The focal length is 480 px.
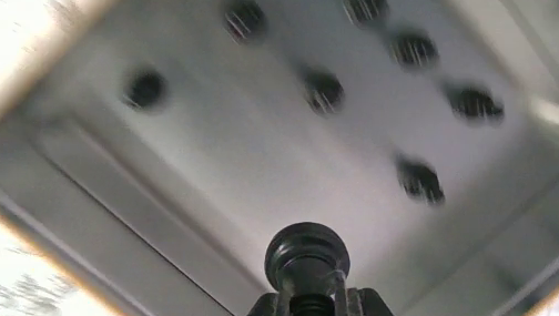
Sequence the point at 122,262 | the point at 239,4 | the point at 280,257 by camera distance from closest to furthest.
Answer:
1. the point at 280,257
2. the point at 239,4
3. the point at 122,262

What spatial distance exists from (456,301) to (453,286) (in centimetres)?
1.1

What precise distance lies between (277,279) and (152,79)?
116 millimetres

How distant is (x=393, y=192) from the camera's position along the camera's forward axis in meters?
0.211

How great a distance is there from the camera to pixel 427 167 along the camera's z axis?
20.8 centimetres

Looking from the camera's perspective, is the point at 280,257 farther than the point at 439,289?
No

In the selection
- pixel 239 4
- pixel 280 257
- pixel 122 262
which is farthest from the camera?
pixel 122 262

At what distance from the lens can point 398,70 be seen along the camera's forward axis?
0.196 m

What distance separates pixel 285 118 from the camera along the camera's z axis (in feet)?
0.653

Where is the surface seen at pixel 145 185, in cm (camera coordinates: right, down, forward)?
(-5.5, 1.2, 20.3)

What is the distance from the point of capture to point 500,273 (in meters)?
0.203

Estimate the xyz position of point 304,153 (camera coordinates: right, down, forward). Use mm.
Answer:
(11, -2, 204)

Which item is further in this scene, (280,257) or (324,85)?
(324,85)

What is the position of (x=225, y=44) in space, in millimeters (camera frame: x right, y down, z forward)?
(-21, -45, 189)

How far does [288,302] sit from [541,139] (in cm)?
17.0

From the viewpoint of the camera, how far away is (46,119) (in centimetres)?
19.3

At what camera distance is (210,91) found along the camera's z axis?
19.4 centimetres

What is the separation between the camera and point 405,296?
0.744 feet

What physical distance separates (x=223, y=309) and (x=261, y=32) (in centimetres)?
12.5

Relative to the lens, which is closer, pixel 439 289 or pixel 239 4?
pixel 239 4

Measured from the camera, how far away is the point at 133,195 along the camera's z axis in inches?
8.03

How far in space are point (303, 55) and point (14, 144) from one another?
0.114 meters

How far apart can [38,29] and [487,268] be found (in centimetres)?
21.5
